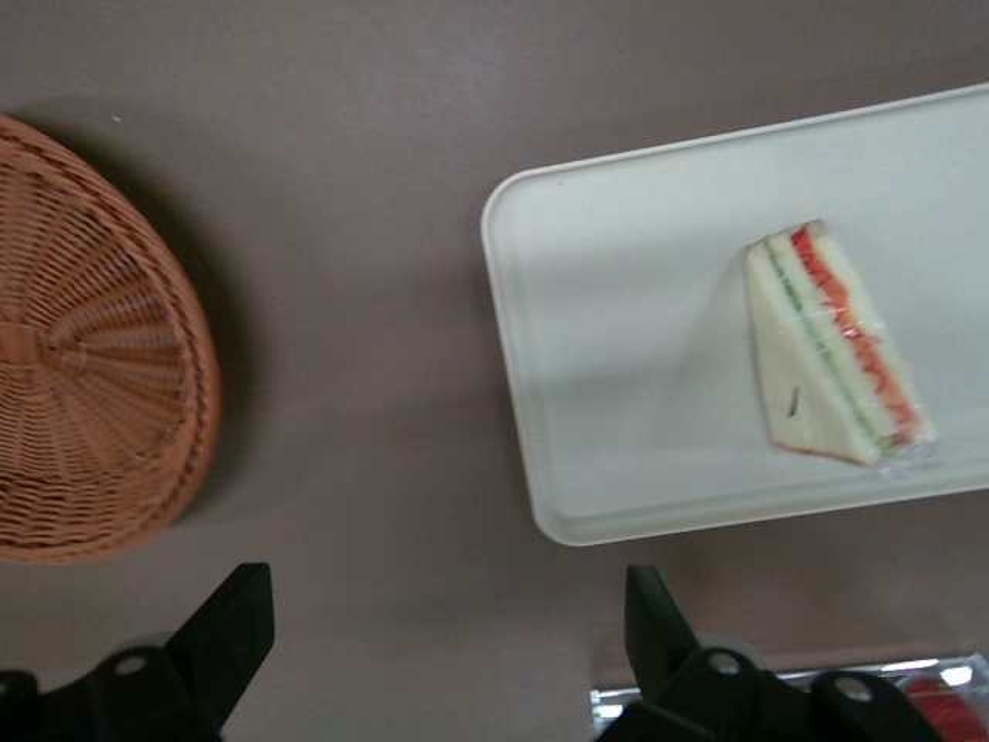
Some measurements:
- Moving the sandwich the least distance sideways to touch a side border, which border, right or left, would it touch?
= right
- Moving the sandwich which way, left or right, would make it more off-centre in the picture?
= right
